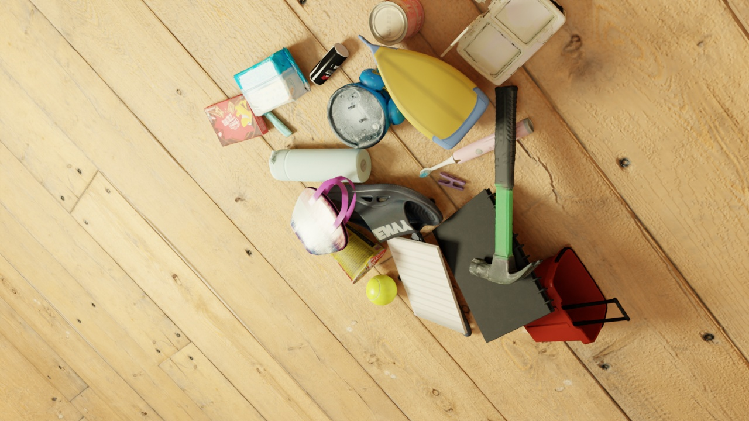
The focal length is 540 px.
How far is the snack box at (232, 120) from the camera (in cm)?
110.2
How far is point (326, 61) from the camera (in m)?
0.94
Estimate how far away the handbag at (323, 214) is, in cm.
100.0
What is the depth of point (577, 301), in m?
0.85
